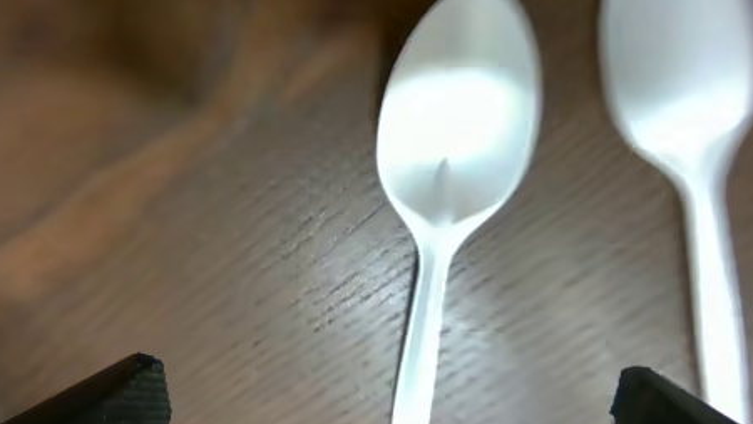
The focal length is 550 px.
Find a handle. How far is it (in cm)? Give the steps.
Pixel: (717, 299)
Opposite edges: (693, 304), (738, 300)
Size in the image = sqrt((738 - 693)^2 + (304 - 300)^2) = 45 px
Actual size: about 1.4 cm
Depth = focal length * actual size / size in the image = 550 * 1.4 / 45 = 17.1 cm
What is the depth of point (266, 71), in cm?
13.8
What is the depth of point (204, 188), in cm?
15.0
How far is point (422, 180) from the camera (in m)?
0.143
